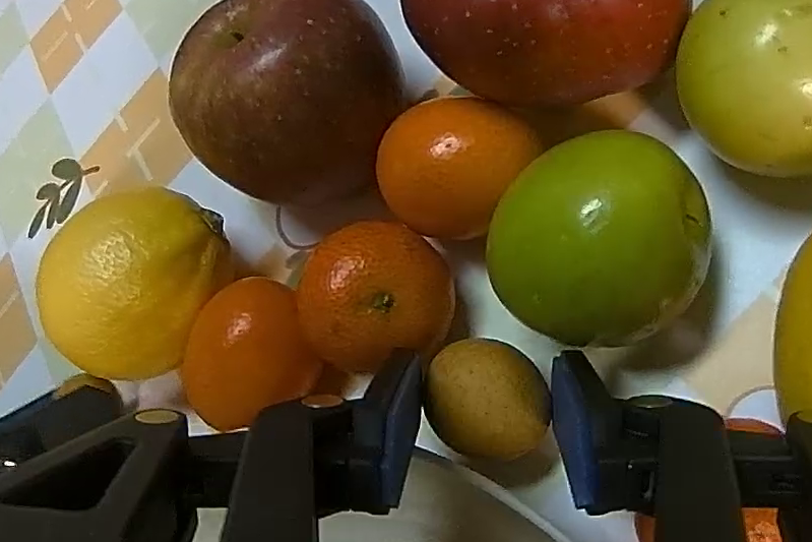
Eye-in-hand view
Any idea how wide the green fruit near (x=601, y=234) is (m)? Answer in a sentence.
It measures about 0.046 m.

